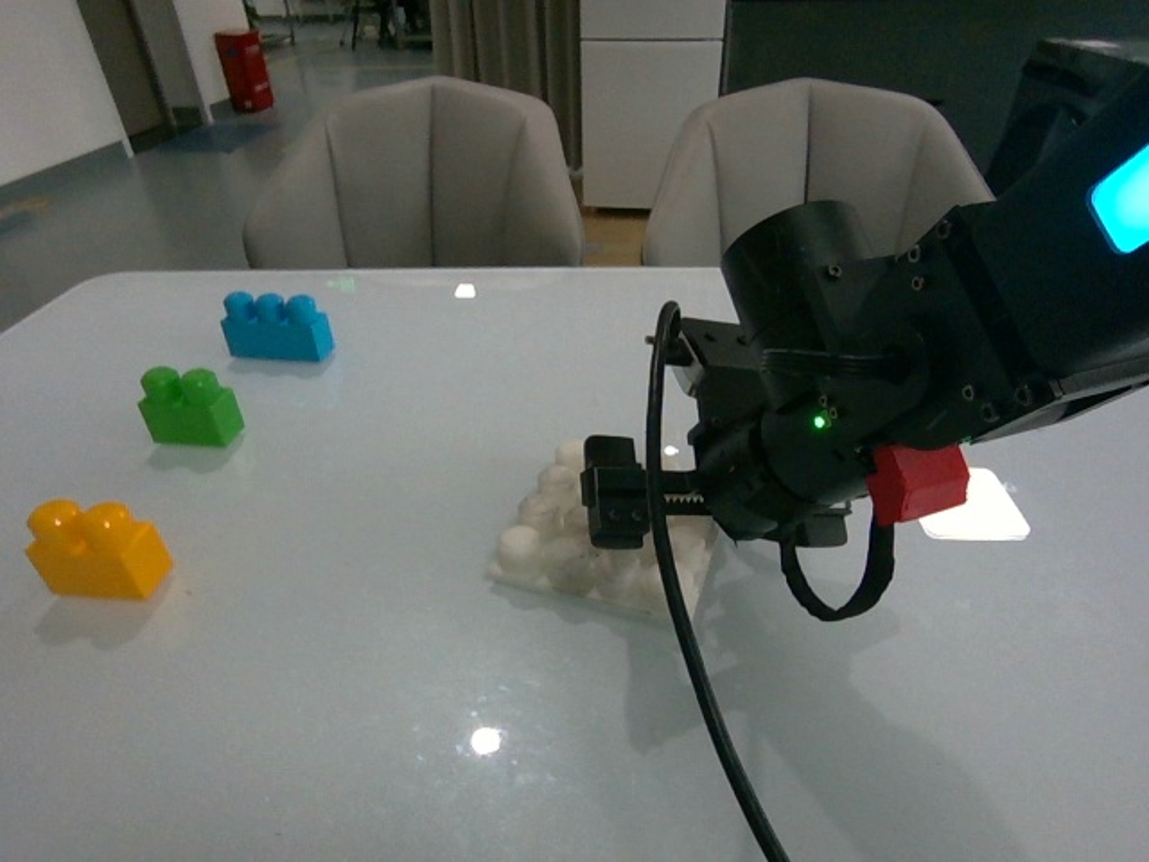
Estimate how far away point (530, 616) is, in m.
0.42
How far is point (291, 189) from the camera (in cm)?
97.2
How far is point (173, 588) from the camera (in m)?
0.43
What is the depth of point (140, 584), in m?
0.43
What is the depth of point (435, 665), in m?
0.40
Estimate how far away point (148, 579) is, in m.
0.43
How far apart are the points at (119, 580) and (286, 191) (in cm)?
69.6
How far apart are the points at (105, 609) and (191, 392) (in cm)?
17.4
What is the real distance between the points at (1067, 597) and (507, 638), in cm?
33.4
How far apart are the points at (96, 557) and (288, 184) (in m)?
0.70
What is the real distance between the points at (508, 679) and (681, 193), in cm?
75.6
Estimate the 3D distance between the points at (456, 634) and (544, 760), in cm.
9.9
